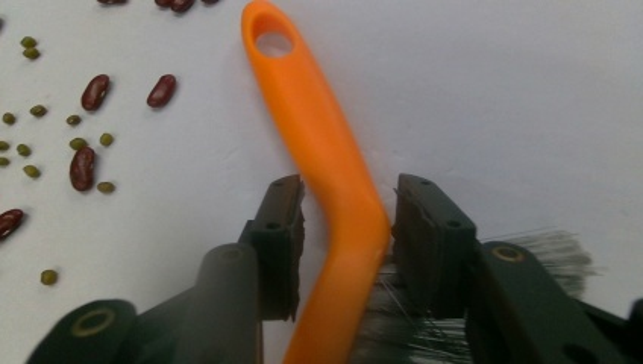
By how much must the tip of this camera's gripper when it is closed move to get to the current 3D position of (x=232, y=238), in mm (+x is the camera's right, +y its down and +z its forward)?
(-40, 14, 4)

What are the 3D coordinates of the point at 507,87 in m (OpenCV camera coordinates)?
(0.076, -0.039, 0.134)

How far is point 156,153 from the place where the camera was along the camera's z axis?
12.9 centimetres

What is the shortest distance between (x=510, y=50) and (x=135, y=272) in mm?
172

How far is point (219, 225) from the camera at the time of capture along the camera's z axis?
0.389ft

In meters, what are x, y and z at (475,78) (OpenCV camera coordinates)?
(0.064, -0.043, 0.136)

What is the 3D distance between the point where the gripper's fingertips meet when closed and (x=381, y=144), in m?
0.029

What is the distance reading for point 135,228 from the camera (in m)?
0.119

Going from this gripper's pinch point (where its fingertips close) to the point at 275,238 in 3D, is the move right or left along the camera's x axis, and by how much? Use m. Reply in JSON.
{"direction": "left", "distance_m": 0.019}

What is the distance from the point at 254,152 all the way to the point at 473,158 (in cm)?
8.4

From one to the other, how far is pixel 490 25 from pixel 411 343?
0.136m

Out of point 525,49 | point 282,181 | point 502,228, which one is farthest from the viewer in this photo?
point 525,49

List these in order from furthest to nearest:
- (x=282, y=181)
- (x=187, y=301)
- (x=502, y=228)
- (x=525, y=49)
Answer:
(x=525, y=49) > (x=502, y=228) > (x=282, y=181) > (x=187, y=301)

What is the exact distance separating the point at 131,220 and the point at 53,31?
107 millimetres

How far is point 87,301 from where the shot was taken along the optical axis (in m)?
0.111

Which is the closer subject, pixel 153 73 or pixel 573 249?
pixel 573 249

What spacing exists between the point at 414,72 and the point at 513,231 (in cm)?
7.3

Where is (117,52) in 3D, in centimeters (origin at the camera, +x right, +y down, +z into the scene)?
(-9.2, -5.8, 14.8)

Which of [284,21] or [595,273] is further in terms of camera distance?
[284,21]

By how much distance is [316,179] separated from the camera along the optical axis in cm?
9.6

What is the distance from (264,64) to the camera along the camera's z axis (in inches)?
4.66

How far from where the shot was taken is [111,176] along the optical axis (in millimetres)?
127

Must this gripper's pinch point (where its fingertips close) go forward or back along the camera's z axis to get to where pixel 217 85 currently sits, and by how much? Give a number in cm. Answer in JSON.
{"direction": "forward", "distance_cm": 2.7}

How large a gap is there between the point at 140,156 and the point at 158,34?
62 mm

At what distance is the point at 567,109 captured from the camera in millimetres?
129

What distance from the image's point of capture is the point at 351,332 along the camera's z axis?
0.084 m

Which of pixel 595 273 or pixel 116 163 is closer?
pixel 595 273
